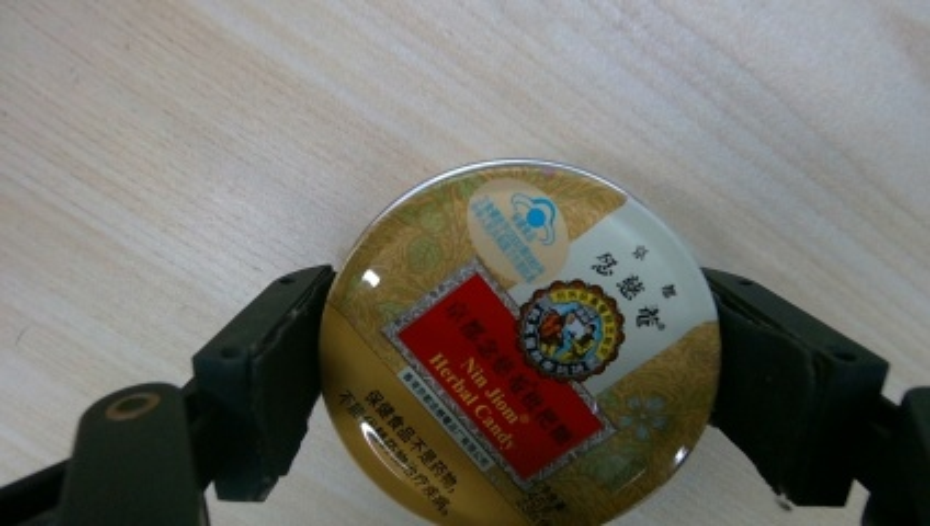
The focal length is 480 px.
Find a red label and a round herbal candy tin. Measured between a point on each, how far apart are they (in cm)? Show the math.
Red label: pixel (534, 419), depth ≈ 7.3 cm
Round herbal candy tin: pixel (520, 334), depth ≈ 7.1 cm
Difference across the image ≈ 1.4 cm
Depth difference = 7.3 - 7.1 = 0.2 cm
Straight-line distance = √(difference across the image² + depth difference²) = √(1.4² + 0.2²) = 1.4 cm
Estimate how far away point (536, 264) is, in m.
0.069
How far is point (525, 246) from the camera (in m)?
0.068
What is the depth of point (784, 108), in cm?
9.4
